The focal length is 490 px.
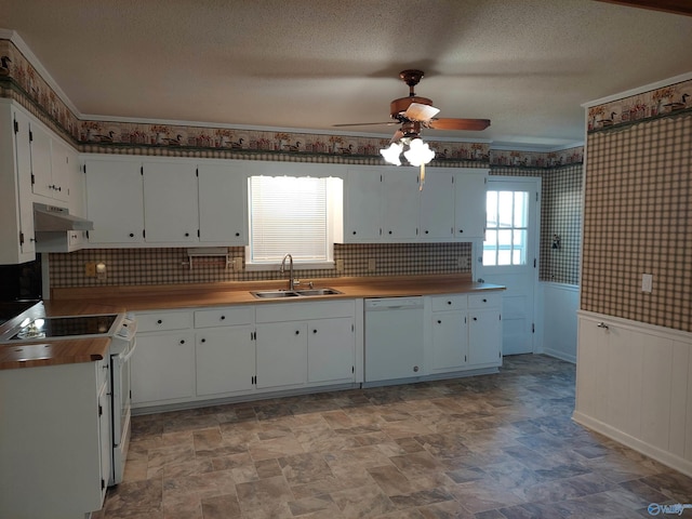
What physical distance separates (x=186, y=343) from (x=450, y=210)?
9.60 feet

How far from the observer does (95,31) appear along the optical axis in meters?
2.36

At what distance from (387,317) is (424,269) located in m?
1.01

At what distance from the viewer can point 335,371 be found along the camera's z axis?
445cm

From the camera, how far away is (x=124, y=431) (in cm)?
305

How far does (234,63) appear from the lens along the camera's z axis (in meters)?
2.79

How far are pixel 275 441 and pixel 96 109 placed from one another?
2966 mm

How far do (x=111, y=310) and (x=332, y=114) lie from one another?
2305mm

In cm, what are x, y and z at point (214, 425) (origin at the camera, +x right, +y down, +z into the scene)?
(-101, 128, 374)

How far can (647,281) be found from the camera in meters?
3.25

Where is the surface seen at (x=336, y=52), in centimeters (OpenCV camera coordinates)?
(-5, -112, 262)

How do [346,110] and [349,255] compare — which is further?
[349,255]

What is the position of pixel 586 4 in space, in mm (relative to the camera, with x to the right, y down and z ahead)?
(1029, -1090, 2076)

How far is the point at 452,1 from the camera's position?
6.75ft

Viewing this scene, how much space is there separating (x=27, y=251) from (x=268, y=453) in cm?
193

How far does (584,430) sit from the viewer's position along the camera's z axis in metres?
3.65

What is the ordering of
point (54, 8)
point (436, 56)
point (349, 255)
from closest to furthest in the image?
point (54, 8) < point (436, 56) < point (349, 255)

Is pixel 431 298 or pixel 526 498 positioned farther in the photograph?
pixel 431 298

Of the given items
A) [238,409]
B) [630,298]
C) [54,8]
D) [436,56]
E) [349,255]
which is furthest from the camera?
[349,255]

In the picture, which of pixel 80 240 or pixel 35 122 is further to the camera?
pixel 80 240

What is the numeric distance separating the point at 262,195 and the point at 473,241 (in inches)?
93.3

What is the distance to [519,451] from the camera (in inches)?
130

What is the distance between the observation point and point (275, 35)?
2.39m
